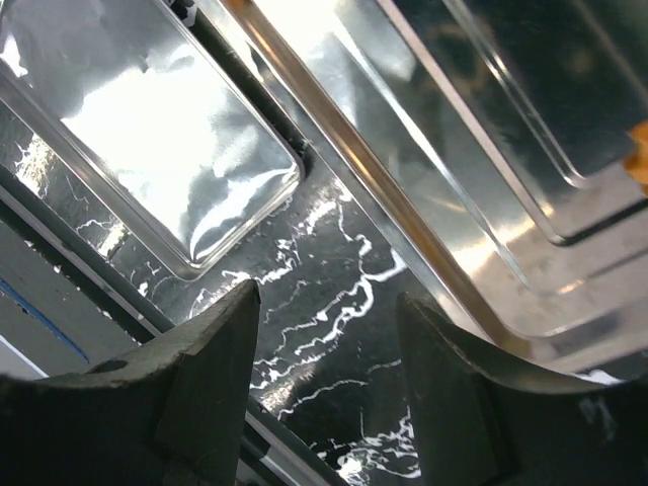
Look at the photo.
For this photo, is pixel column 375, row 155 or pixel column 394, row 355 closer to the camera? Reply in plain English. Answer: The closer one is pixel column 375, row 155.
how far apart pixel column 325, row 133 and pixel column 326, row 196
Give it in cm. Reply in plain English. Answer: That's roughly 3.7 cm.
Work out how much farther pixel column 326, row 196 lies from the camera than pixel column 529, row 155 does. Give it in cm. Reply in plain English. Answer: About 3.6 cm.
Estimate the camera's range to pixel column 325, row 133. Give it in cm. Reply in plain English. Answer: About 19.7 cm from the camera.
